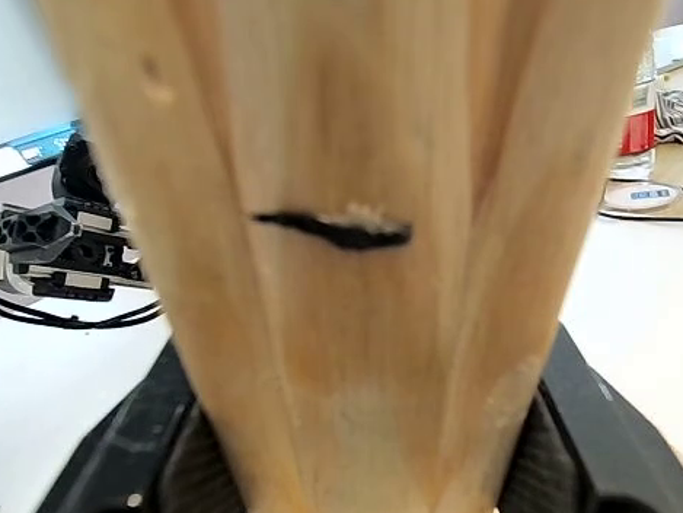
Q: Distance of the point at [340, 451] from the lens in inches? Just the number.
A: 2.4
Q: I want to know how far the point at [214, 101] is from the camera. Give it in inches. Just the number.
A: 1.8
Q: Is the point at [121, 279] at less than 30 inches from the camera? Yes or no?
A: yes
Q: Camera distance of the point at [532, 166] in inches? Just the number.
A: 1.8
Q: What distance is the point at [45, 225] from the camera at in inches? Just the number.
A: 12.0
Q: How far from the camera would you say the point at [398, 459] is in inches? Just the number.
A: 2.4
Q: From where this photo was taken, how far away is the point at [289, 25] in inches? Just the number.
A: 1.6
